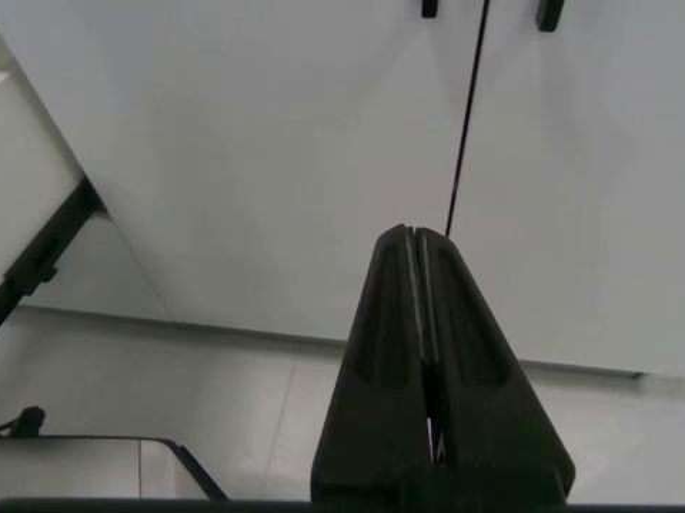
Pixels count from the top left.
Is pixel x=4, y=53 in excess of 30 cm from the lens? Answer yes or no. yes
Which sits further from the lens, pixel x=540, y=117 or pixel x=648, y=40? Pixel x=540, y=117 sits farther back.
What's the depth to pixel x=66, y=234? Roughly 52.7 cm.
